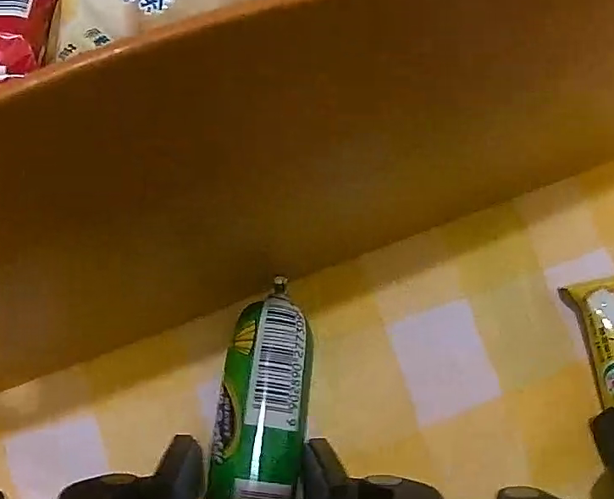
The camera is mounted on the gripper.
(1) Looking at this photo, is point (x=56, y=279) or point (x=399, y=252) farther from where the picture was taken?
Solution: Point (x=399, y=252)
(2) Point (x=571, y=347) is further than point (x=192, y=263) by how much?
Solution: 0.050 m
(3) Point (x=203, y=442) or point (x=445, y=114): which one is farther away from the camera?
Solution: Point (x=203, y=442)
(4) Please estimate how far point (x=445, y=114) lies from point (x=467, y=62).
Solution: 0.016 m
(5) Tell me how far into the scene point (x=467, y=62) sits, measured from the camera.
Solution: 0.104 m
